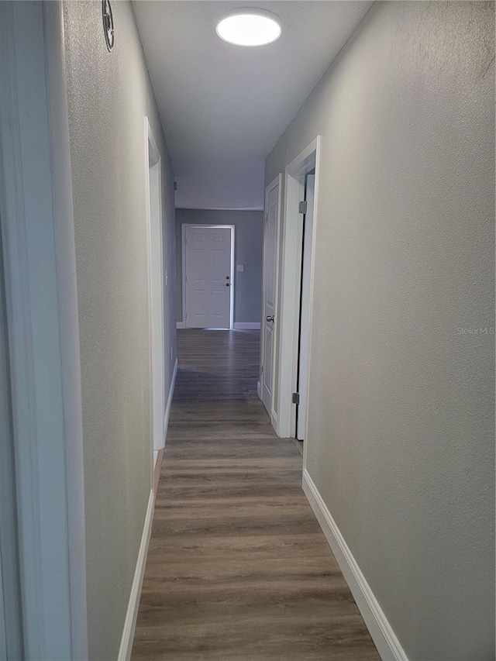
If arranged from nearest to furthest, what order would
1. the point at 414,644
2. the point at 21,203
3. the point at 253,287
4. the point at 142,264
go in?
1. the point at 21,203
2. the point at 414,644
3. the point at 142,264
4. the point at 253,287

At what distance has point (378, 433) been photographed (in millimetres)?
1680

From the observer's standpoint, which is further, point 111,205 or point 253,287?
point 253,287

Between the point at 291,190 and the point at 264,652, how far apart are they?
9.01 feet

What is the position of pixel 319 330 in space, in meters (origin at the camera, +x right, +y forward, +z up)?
(0.39, 2.47, 0.00)

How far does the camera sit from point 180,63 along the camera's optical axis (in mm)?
2191

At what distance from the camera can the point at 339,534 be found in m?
2.12

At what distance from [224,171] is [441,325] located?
4183 mm

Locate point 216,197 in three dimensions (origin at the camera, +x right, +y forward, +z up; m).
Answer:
(-0.48, 6.95, 2.02)

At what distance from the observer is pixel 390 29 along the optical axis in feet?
5.12

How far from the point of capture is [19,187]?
2.57 feet

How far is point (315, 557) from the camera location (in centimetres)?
217

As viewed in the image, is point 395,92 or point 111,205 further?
point 395,92

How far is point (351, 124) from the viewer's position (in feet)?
6.48

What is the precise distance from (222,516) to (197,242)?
22.2ft

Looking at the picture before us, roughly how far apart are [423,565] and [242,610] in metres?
0.84

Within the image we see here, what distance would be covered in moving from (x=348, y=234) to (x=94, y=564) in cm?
158

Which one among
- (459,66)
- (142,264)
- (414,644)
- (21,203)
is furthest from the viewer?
(142,264)

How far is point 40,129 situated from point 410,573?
1.54 meters

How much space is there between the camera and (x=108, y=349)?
1254 millimetres

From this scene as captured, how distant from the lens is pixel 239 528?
2.39 metres

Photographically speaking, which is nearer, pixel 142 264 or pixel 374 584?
pixel 374 584

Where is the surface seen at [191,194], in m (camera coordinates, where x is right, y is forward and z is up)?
(-0.83, 6.76, 2.00)
